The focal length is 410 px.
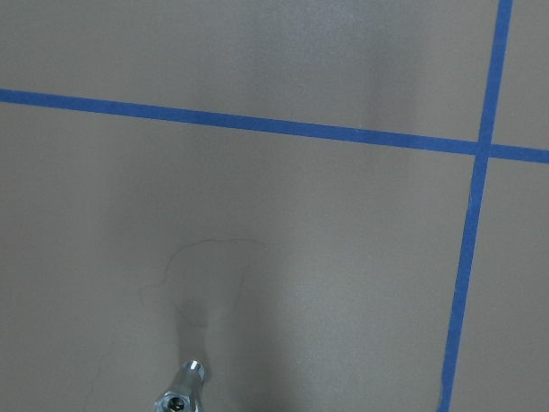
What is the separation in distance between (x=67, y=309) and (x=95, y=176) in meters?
0.110

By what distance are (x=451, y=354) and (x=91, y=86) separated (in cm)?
35.2

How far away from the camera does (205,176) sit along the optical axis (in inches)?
12.72

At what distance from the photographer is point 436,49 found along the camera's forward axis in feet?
1.020

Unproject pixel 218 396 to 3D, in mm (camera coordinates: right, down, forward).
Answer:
(-45, 155, 335)

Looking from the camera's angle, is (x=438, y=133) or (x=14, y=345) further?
(x=14, y=345)

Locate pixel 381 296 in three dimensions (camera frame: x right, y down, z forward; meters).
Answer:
(0.084, 0.071, 0.326)

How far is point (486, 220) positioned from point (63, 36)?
357mm

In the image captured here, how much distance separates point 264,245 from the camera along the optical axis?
326 millimetres

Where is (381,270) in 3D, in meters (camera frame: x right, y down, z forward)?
(0.084, 0.050, 0.324)

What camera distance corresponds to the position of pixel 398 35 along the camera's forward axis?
0.311 meters

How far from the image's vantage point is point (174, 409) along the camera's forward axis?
0.285m

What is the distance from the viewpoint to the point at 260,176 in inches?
12.67

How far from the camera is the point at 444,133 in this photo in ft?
1.034

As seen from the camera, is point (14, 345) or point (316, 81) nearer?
point (316, 81)

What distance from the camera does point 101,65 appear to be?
0.319m

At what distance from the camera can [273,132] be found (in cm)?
31.9

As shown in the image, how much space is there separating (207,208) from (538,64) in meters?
0.274

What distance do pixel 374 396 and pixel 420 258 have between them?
0.385ft

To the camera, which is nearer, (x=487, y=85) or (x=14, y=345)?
(x=487, y=85)

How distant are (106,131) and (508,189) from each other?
1.031 feet
